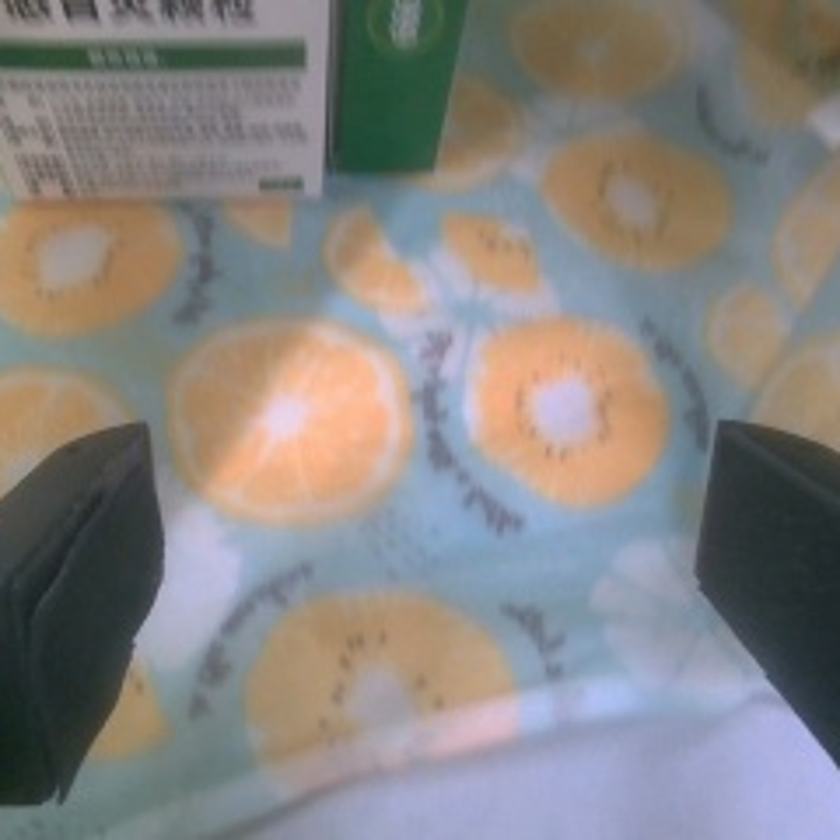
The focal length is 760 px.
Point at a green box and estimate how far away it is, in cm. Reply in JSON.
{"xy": [397, 33], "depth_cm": 15.9}
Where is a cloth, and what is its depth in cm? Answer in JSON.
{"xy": [729, 225], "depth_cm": 20.0}
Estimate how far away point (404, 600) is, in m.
0.146
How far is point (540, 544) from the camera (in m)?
0.154
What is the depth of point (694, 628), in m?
0.150
